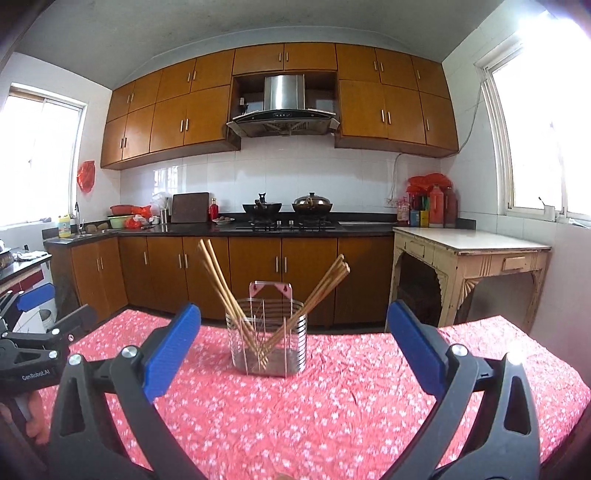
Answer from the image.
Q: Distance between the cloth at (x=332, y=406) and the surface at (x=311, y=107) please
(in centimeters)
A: roughly 221.8 cm
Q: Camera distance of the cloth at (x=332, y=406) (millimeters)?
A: roughly 296 mm
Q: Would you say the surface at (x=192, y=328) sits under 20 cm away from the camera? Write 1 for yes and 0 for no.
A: 1
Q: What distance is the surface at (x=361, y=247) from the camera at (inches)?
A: roughly 59.0 in
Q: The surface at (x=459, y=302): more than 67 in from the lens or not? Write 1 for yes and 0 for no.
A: 0
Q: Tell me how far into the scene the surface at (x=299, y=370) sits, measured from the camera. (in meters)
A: roughly 0.388 m
